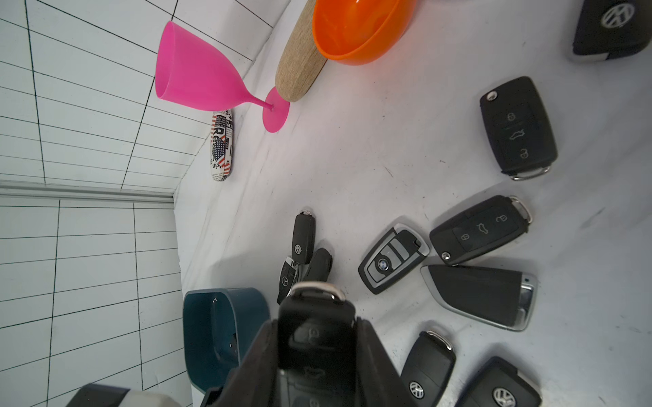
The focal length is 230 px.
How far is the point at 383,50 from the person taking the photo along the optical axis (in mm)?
229

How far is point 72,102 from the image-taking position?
458 mm

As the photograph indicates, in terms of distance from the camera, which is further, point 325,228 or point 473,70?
point 325,228

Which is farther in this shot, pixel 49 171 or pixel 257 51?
pixel 49 171

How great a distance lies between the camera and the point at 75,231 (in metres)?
0.653

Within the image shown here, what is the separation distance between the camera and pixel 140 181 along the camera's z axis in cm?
72.0

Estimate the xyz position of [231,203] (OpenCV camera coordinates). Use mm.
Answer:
(-187, 0, 500)

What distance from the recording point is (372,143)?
26.5 cm

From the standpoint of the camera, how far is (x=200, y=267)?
2.015 ft

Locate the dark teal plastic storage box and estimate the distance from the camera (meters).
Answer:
[197, 338], 0.492 meters

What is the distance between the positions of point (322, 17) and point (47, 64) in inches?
19.25

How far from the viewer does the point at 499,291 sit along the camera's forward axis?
0.170 m

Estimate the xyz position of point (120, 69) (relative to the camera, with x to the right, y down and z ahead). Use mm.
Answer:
(-369, -236, 429)

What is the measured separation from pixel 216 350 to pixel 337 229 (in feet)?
1.390

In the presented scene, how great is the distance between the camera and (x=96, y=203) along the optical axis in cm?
70.4

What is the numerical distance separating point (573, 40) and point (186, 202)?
0.800m

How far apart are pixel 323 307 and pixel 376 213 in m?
0.182
